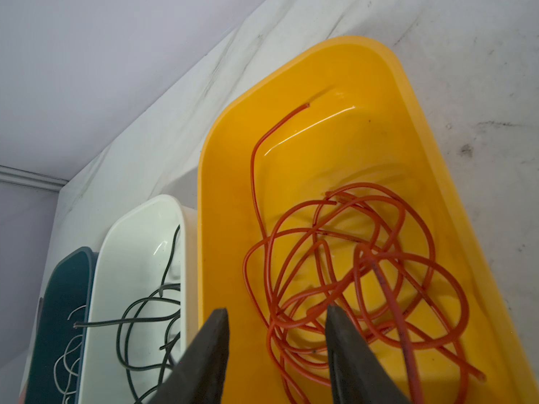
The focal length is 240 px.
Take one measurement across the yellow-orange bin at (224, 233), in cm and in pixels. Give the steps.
Physical span ~ 16.3 cm
Edge pixels: (199, 319), (464, 210)
Apparent span = sqrt((464 - 199)**2 + (319 - 210)**2) = 287 px
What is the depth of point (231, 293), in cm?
18.7
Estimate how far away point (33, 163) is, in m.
0.62
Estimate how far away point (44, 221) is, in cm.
65.8
